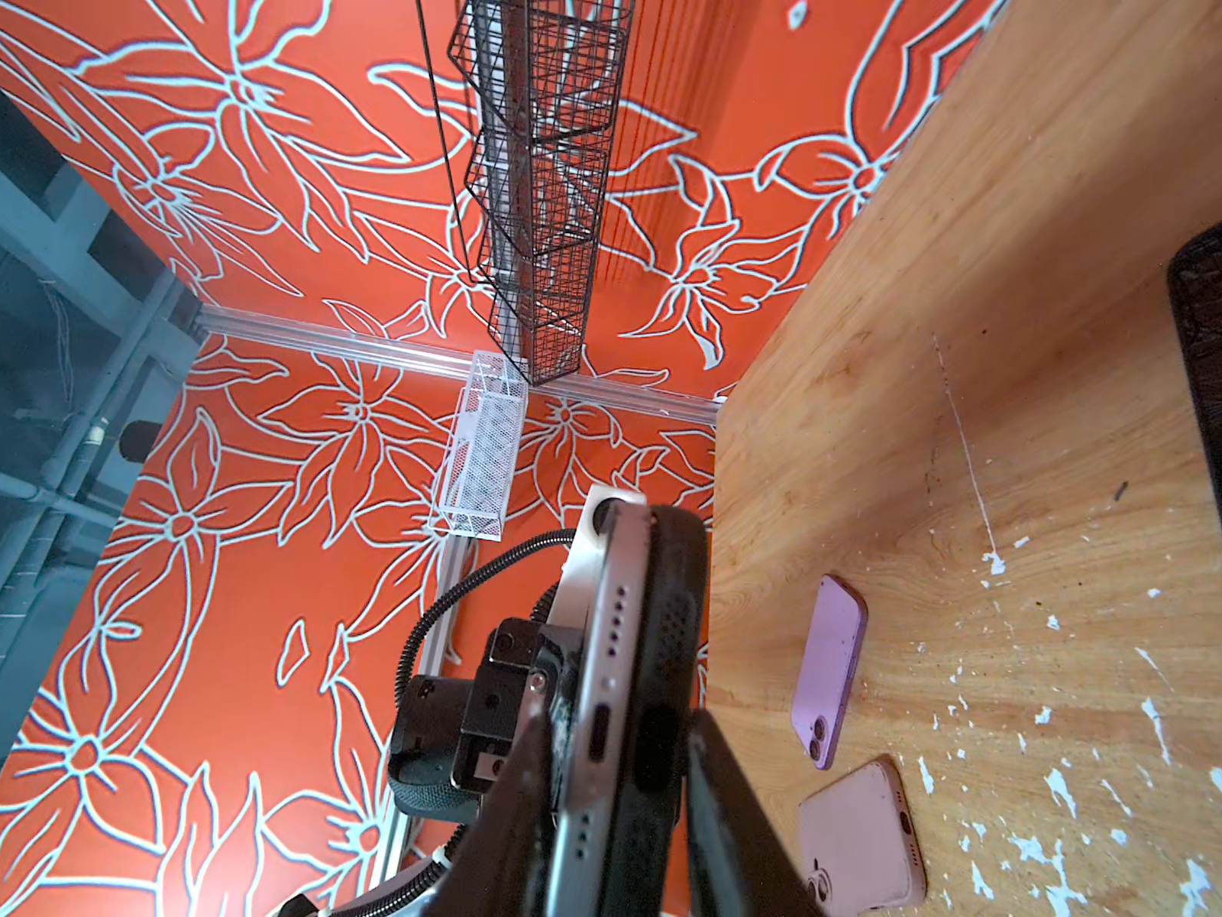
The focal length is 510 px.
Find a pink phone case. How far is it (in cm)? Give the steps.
Position in the image: (838, 625)
Opposite edges: (807, 752), (846, 589)
Apparent size = √((846 − 807)² + (752 − 589)²) = 168 px
Real size ≈ 14.5 cm
Distance from the camera = focal length × real size / apparent size = 510 × 14.5 / 168 = 44.0 cm
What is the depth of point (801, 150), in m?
0.527
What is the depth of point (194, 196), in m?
0.673
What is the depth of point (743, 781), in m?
0.075
